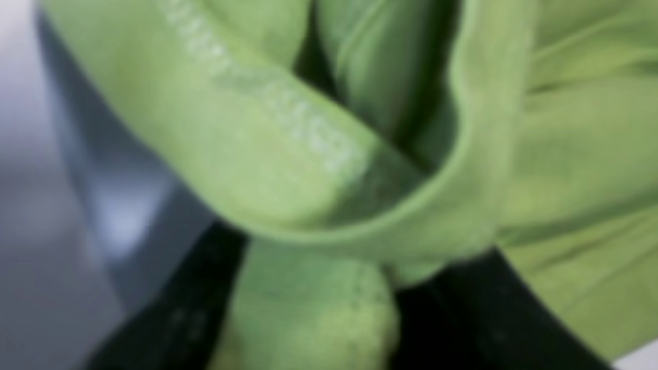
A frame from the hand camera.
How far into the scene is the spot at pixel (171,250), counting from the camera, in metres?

Estimated at 0.120 m.

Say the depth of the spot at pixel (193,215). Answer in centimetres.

The spot at pixel (193,215) sits about 12.3 cm away.

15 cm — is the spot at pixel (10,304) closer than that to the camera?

yep

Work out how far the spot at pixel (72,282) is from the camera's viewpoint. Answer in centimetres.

Looks like 11.0 cm.

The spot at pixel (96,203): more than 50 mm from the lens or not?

yep

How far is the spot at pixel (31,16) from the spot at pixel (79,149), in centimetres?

Approximately 2.8 cm.

